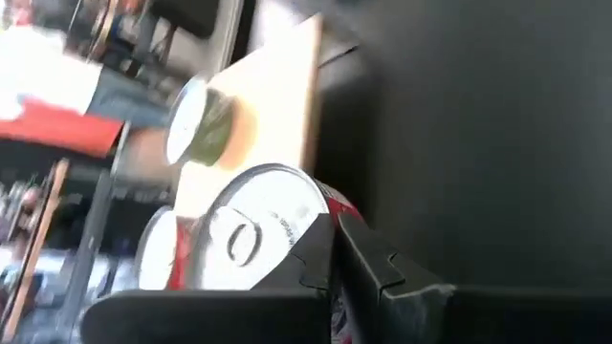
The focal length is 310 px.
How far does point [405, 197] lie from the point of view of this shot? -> 8 inches
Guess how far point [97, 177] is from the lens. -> 104 inches
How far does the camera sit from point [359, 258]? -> 3 inches
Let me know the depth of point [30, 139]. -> 146 inches
